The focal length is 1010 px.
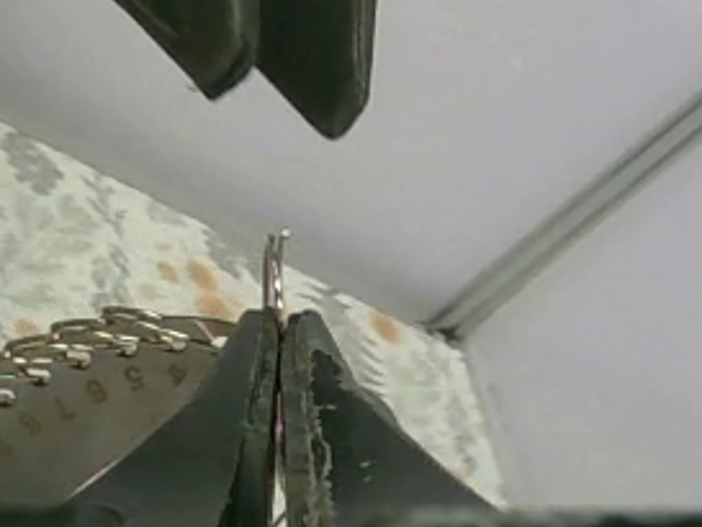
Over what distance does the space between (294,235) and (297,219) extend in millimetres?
21

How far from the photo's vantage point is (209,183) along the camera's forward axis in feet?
3.227

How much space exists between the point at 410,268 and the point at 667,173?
284 mm

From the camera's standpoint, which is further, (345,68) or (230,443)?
(345,68)

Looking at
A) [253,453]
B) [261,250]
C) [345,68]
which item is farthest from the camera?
[261,250]

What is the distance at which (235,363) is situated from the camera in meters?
0.119

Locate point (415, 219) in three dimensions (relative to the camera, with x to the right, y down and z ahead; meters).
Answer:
(0.066, -0.047, 1.063)

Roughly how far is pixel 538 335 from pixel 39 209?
548 millimetres

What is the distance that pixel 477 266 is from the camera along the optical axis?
112.6 centimetres

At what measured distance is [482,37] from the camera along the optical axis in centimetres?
91.5

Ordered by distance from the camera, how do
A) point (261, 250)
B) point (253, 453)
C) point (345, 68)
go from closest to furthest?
point (253, 453)
point (345, 68)
point (261, 250)

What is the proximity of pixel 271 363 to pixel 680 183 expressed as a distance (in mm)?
959

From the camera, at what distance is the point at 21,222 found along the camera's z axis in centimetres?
75.0

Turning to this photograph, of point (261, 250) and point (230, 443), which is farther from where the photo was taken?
point (261, 250)

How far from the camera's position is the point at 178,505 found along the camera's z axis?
7.9 centimetres

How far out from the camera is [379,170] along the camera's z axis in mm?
1008

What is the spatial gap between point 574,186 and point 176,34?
0.919m

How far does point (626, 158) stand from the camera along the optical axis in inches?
41.10

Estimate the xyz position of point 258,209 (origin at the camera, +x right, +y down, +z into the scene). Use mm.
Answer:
(-94, -55, 1016)

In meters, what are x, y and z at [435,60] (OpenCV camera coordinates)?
(0.077, -0.188, 0.925)

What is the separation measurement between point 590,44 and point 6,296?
0.571m

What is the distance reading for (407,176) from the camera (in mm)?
1017
